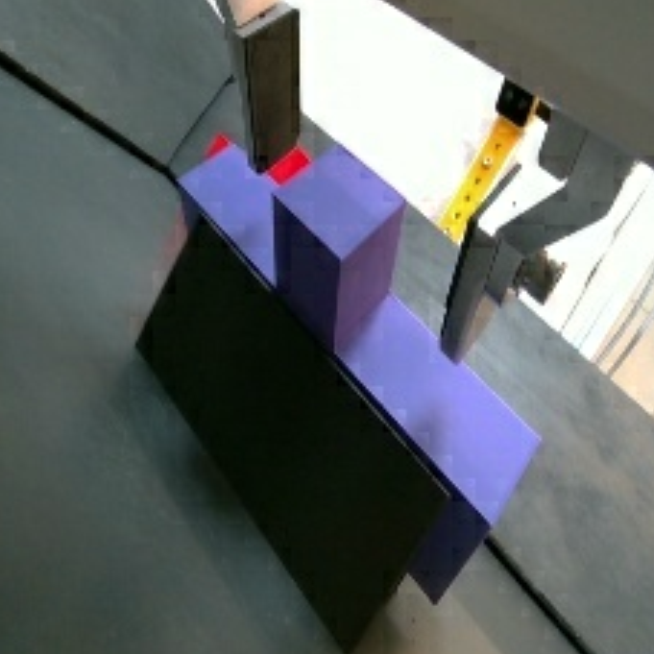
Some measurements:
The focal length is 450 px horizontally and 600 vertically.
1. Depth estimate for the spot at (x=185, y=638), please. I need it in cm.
10.2cm.
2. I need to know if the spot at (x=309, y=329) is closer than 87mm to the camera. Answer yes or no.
No.
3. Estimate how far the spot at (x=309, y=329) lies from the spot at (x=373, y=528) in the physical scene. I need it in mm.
53mm.
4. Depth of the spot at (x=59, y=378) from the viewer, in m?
0.134m.
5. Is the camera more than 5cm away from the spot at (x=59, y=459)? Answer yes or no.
Yes.
